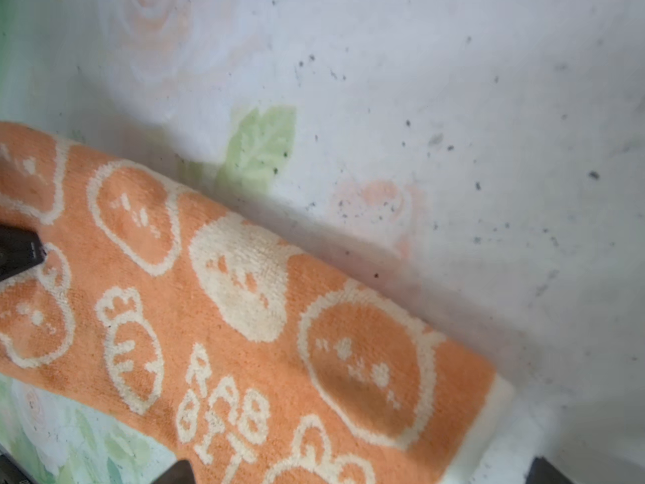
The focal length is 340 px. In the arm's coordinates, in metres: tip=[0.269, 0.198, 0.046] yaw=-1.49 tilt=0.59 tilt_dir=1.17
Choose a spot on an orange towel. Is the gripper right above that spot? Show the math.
Orange towel: pixel (327, 411)
Going straight down, the gripper lands at: (388, 438)
Gap right in the image ≈ -0.024 m
Gap up in the image ≈ 0.002 m
Image right, in the arm's axes = (cos(yaw), sin(yaw)) = (cos(-1.49), sin(-1.49)) = (0.081, -0.997)
Image up, in the arm's axes = (-sin(yaw), cos(yaw)) = (0.997, 0.081)
Move = gap right * image right + gap up * image up = -0.024 * (0.081, -0.997) + 0.002 * (0.997, 0.081) = (0.000, 0.024) m
Target = tip + move = (0.269, 0.198) + (0.000, 0.024) = (0.269, 0.222) m
Length of the move = sqrt(0.000^2 + 0.024^2) = 0.024 m
Lined up (within 0.02 m)? 0.024 >= 0.02, so no
